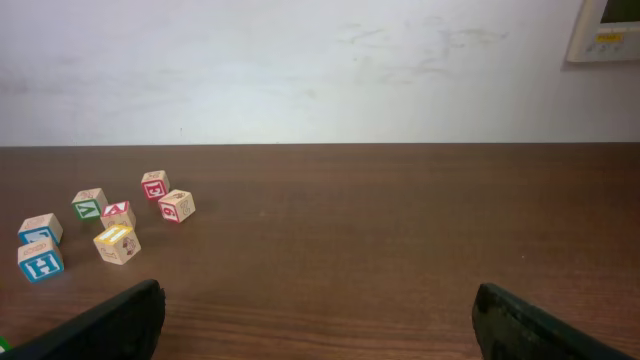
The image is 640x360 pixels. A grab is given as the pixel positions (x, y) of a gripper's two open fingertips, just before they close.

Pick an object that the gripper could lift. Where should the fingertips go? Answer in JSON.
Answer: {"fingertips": [[92, 258], [147, 245]]}

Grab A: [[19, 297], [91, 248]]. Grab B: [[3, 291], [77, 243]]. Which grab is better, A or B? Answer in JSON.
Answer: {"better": "B", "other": "slips"}

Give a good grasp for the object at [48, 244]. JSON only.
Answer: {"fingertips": [[15, 275], [73, 253]]}

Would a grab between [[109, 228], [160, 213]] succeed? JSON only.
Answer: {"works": false, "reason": "finger_hits_object"}

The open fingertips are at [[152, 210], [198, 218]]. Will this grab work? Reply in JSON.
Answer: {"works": true}

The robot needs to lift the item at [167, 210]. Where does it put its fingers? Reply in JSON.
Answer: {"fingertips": [[154, 218], [201, 204]]}

